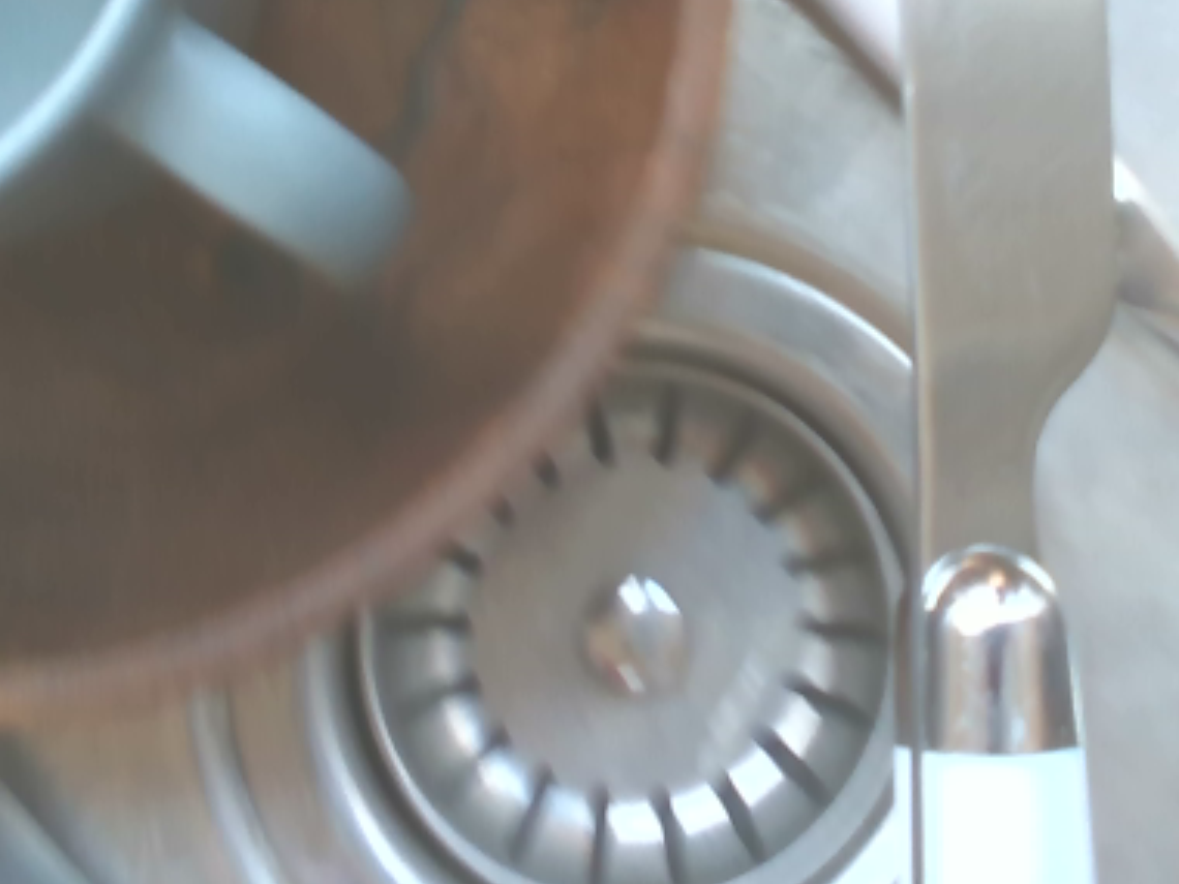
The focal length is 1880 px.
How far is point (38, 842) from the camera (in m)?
0.26
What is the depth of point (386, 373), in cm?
24.5
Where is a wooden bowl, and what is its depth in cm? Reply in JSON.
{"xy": [69, 469], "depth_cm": 24.6}
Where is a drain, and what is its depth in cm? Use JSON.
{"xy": [628, 693], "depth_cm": 26.5}
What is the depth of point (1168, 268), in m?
0.26
